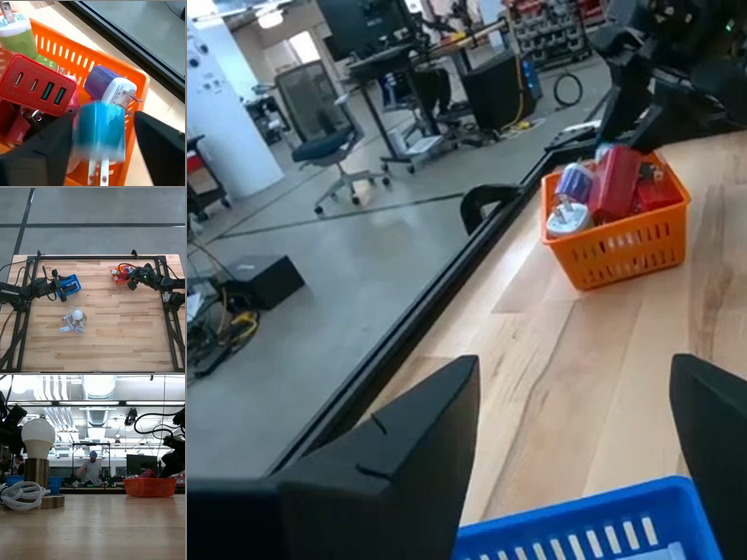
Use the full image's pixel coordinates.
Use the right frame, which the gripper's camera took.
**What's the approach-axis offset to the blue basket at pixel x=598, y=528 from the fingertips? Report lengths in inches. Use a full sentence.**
The axial distance from the jaws to the blue basket at pixel x=598, y=528 is 1.9 inches.

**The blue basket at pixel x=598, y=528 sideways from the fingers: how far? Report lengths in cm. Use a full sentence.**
Seen from the wrist camera, the blue basket at pixel x=598, y=528 is offset from the fingertips by 1.4 centimetres right.

